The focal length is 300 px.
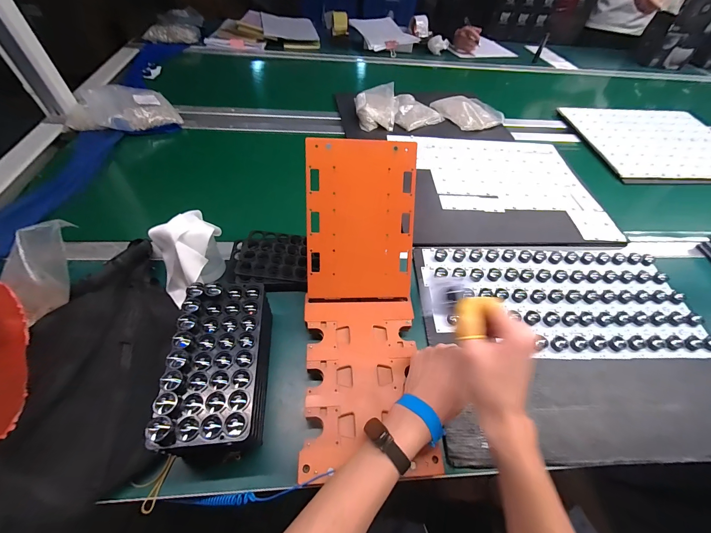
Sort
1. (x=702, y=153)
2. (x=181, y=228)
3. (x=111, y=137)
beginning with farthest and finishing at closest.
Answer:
(x=702, y=153) → (x=111, y=137) → (x=181, y=228)

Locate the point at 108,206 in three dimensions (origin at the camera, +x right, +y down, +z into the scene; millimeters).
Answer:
(-582, -142, 710)

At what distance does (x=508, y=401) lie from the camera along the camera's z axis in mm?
284

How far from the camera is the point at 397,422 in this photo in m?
0.339

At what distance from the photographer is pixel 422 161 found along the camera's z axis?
29.30 inches

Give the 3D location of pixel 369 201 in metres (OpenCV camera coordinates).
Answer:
(0.021, -0.096, 0.445)

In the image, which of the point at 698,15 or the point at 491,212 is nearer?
the point at 491,212

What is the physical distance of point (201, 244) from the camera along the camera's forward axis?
440 millimetres

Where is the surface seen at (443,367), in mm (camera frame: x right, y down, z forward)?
(109, 125, 375)

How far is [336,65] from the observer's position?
1.416 meters

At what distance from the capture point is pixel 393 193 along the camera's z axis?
1.459 feet

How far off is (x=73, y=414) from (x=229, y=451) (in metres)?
0.197

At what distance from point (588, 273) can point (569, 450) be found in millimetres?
324

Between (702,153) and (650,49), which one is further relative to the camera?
(650,49)

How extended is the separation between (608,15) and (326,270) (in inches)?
76.10

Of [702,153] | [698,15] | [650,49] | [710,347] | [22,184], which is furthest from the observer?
[650,49]

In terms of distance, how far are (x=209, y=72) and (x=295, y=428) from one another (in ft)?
4.398

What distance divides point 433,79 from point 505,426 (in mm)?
1374

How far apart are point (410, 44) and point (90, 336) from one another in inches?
54.01

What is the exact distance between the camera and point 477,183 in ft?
2.333

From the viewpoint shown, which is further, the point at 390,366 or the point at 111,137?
the point at 111,137

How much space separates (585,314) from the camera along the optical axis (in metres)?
0.511

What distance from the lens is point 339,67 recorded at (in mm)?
1409
